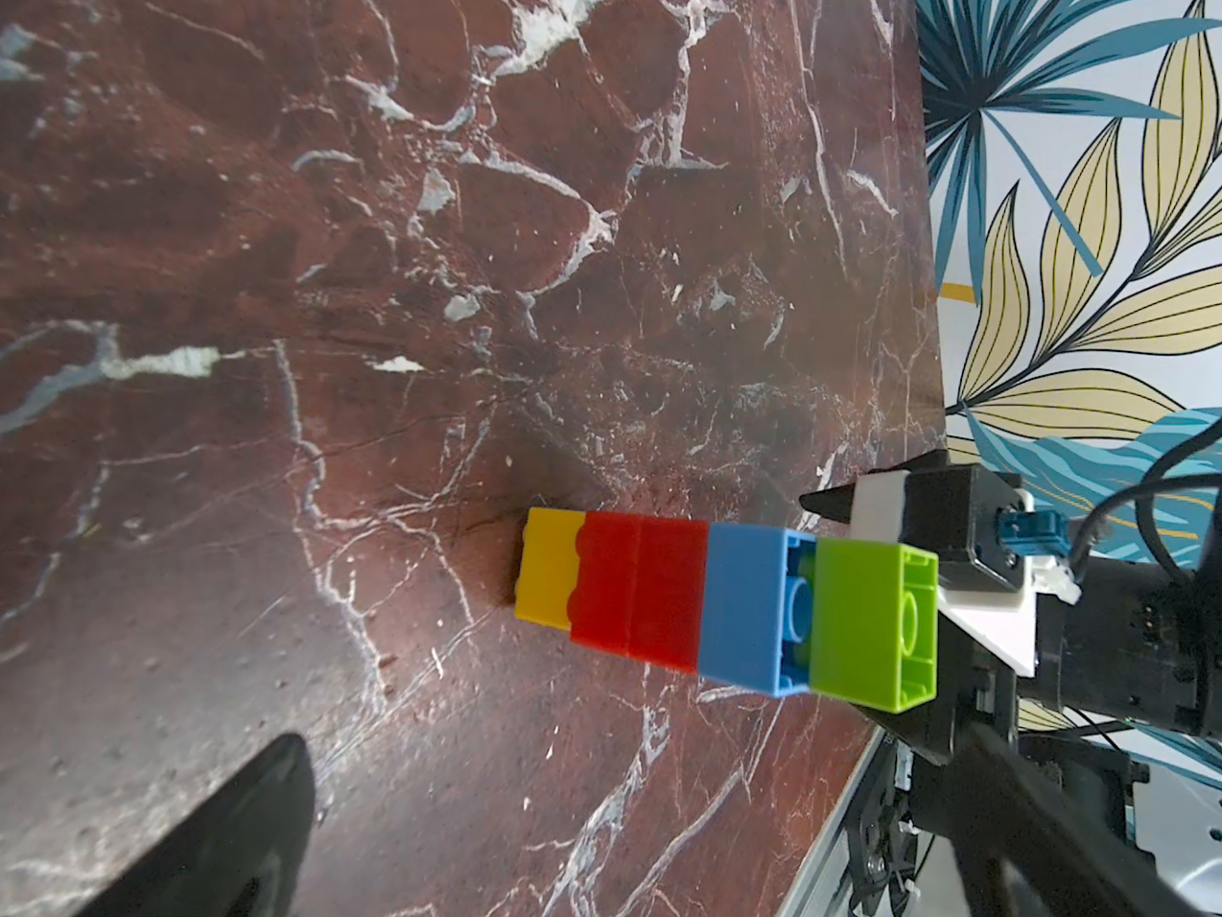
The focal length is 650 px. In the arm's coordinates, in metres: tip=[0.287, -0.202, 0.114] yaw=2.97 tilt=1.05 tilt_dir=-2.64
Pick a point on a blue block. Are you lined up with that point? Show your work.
Blue block: pixel (727, 606)
Where the gripper would land if lowered straight down: (297, 647)
Offset right in the image ≈ 0.049 m
Offset up in the image ≈ 0.011 m
Image right, in the arm's axes = (cos(yaw), sin(yaw)) = (cos(2.97), sin(2.97)) = (-0.985, 0.171)
Image up, in the arm's axes = (-sin(yaw), cos(yaw)) = (-0.171, -0.985)
Move = offset right * image right + offset up * image up = 0.049 * (-0.985, 0.171) + 0.011 * (-0.171, -0.985) = (-0.050, -0.002) m
Goal = tip + move = (0.287, -0.202) + (-0.050, -0.002) = (0.237, -0.204) m
Distance to move = sqrt((-0.050)^2 + (-0.002)^2) = 0.050 m
Lined up (within 0.02 m)? 0.050 >= 0.02, so no
